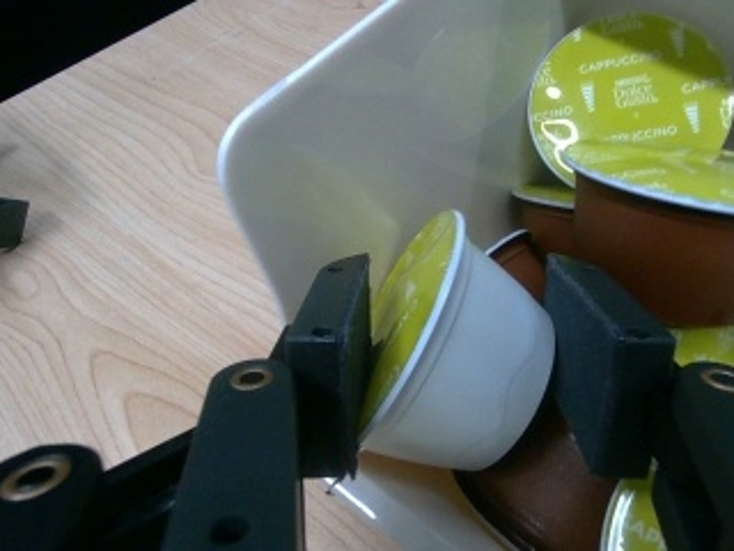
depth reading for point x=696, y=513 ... 58 millimeters.
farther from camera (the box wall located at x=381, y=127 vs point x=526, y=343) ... The box wall located at x=381, y=127.
